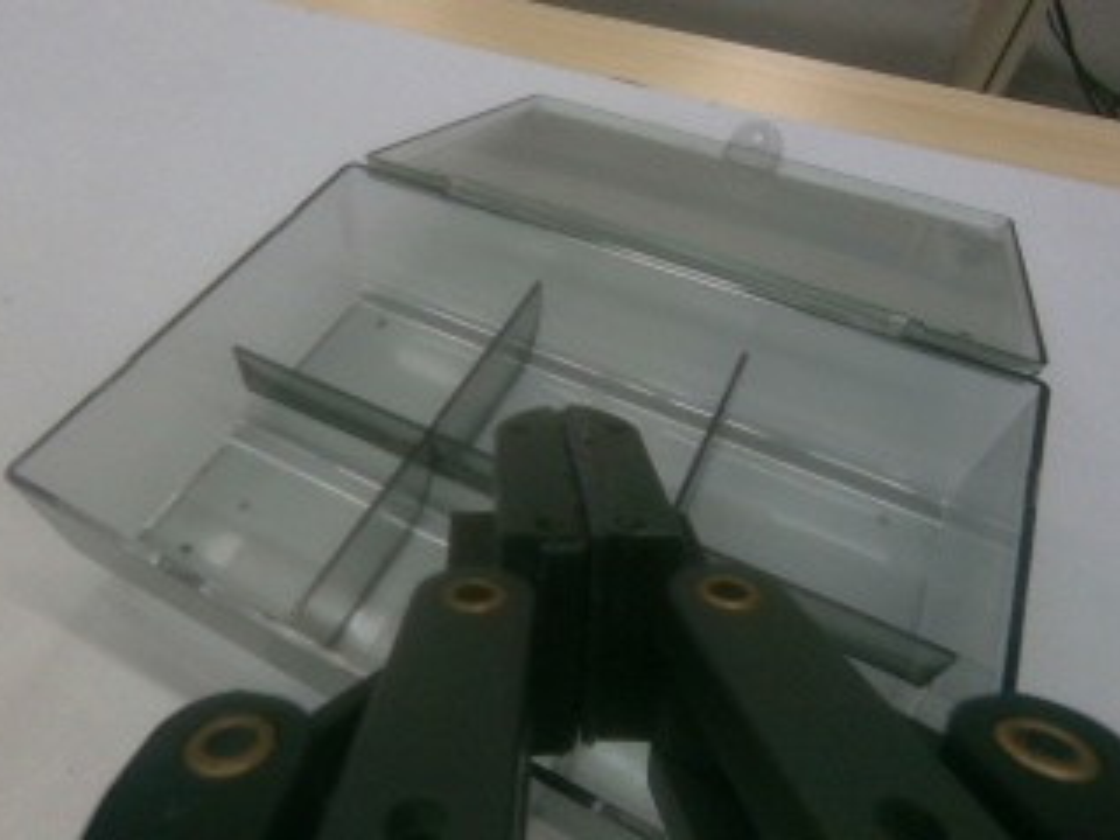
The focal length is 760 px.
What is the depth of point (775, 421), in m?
0.207
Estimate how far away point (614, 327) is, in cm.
22.1
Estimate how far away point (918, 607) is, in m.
0.178
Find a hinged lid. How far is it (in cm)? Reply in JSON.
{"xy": [873, 253], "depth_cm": 25.7}
